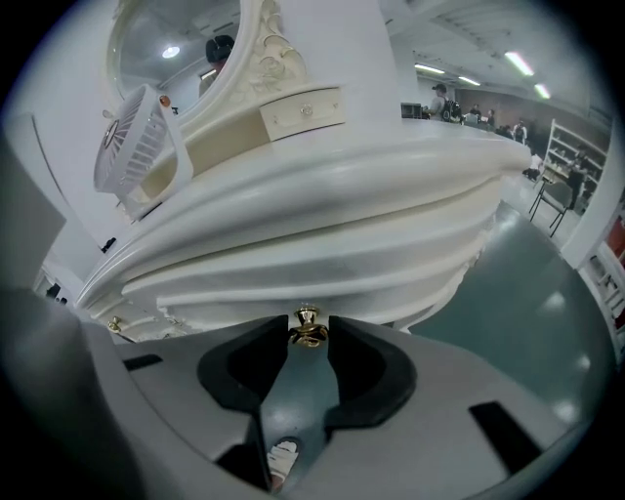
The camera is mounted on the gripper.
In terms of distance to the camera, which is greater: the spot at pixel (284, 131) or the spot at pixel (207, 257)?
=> The spot at pixel (284, 131).
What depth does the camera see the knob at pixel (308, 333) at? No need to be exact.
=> 9 centimeters.
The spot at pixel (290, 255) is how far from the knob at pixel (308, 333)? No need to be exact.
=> 6 centimeters.
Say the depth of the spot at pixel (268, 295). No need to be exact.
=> 10 centimeters.
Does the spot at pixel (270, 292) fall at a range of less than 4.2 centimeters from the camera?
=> No.
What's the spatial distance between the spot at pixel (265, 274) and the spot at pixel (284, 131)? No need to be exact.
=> 31 centimeters.
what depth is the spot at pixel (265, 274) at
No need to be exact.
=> 9 centimeters.
